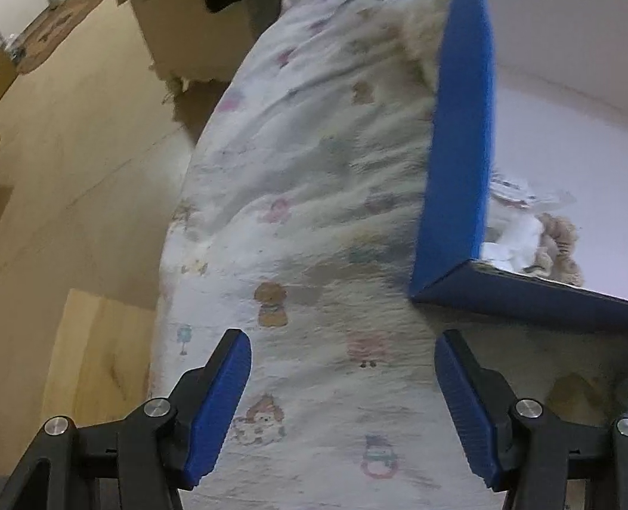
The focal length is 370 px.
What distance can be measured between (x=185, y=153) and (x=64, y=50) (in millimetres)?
1205

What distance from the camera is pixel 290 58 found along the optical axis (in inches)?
12.04

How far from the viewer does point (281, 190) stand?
0.850 feet

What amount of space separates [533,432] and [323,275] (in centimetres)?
17.2

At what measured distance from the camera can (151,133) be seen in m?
0.956

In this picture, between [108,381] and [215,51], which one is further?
[215,51]

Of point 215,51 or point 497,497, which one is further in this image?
point 215,51

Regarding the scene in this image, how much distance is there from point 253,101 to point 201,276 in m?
0.156

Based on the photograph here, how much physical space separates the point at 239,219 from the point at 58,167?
42.93 inches

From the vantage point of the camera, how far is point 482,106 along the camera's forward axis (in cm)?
12.8

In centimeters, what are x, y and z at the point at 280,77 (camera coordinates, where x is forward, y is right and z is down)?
(29.6, -3.2, -15.5)

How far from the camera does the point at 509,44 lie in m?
0.234

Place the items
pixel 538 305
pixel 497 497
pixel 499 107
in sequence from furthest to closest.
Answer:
1. pixel 499 107
2. pixel 497 497
3. pixel 538 305

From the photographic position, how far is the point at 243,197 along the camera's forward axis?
0.260 m

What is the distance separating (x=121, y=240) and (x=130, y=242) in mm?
29

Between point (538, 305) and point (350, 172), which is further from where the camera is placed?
point (350, 172)

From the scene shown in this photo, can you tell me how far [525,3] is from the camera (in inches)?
7.43

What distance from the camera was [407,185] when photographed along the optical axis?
0.251 meters

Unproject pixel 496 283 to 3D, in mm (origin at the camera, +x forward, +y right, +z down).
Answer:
(123, 67, 11)

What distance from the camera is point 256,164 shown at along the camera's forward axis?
26.6 centimetres

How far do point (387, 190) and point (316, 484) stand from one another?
196 mm

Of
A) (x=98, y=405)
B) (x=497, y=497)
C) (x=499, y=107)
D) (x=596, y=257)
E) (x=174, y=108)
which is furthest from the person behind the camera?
(x=174, y=108)

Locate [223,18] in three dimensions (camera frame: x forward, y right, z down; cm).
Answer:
(65.7, -20.5, -50.3)
